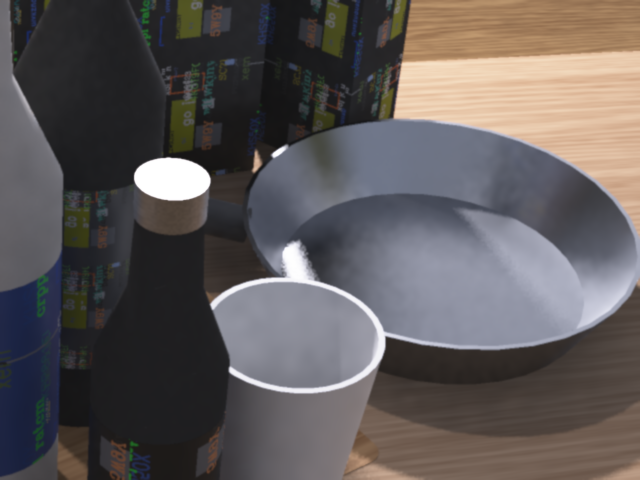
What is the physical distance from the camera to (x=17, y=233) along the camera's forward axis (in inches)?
28.62

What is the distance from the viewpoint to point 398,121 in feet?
3.619

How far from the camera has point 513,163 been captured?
3.604 ft

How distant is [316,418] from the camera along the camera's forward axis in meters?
0.788

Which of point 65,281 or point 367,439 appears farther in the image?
point 367,439

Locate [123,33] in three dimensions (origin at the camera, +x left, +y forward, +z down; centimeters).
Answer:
(9.2, 78.9, -9.6)

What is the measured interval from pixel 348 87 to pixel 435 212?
0.098 m

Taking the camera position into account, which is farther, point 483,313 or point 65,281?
point 483,313

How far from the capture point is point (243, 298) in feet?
2.748

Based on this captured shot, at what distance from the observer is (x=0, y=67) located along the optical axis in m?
0.704

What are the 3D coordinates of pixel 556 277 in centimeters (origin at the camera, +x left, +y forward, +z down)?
(-14.7, 104.8, 2.3)

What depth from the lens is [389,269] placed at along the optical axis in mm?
1036

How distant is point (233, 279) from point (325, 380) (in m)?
0.172

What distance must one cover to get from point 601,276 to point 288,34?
0.837 feet

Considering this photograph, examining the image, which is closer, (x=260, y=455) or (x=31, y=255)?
(x=31, y=255)

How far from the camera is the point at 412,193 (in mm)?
1109

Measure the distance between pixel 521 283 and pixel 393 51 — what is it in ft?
0.611
